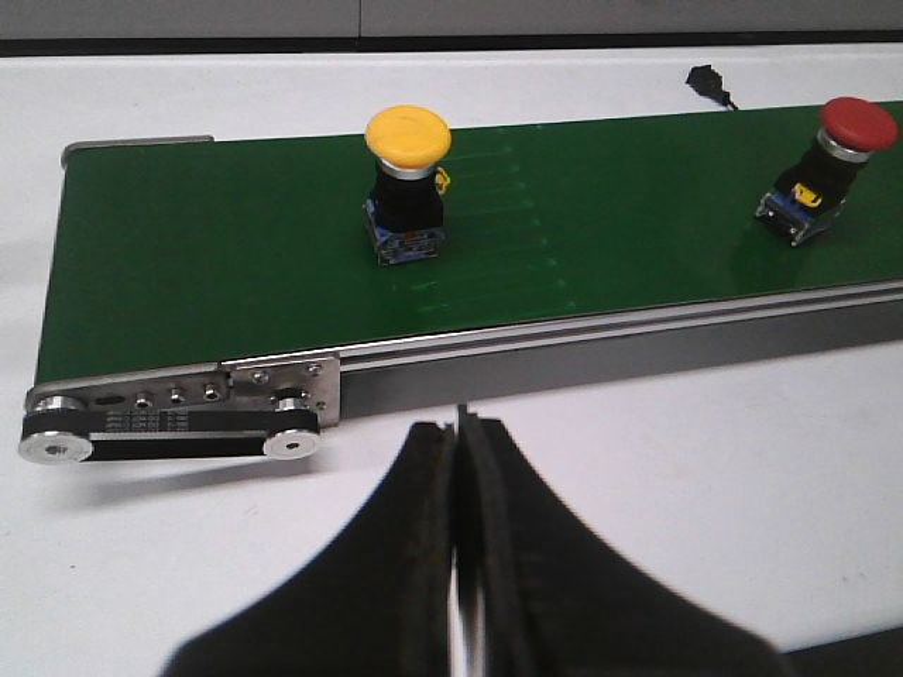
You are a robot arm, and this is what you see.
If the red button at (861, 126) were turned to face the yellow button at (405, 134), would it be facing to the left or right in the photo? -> left
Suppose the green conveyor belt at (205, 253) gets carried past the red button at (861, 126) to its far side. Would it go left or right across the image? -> right
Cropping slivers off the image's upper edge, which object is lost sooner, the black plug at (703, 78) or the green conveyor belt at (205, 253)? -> the black plug
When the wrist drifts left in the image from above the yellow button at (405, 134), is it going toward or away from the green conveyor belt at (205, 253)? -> toward
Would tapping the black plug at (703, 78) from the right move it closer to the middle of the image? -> yes
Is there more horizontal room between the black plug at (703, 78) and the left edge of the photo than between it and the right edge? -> yes
